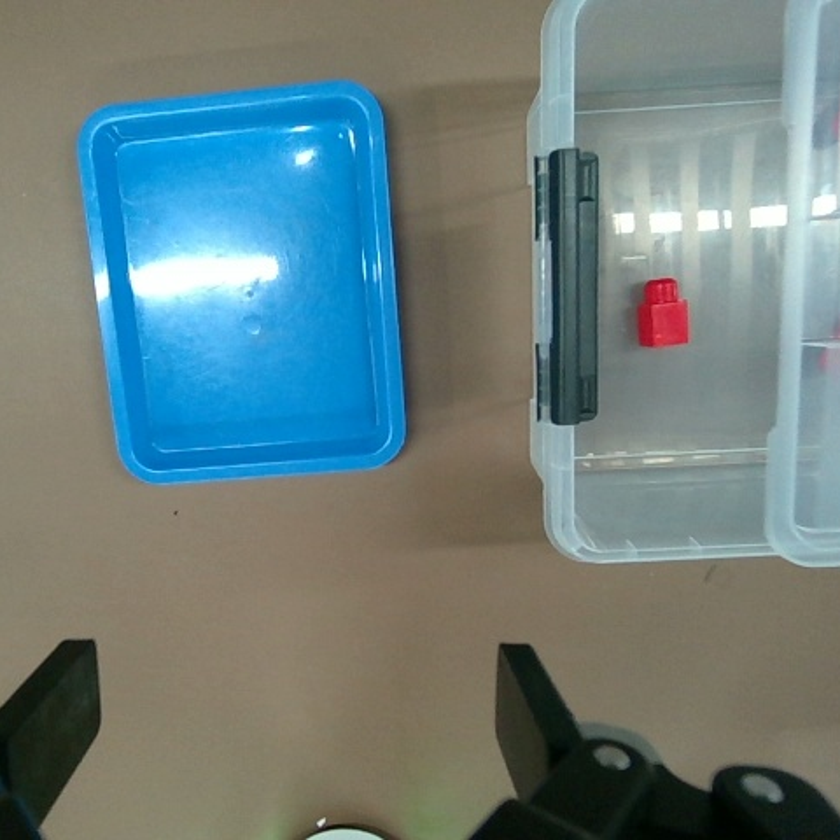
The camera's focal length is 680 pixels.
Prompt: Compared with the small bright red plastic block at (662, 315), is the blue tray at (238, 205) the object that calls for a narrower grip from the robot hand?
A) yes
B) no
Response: B

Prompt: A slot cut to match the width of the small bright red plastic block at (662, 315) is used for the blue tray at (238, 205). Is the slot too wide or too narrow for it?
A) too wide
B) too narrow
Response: B

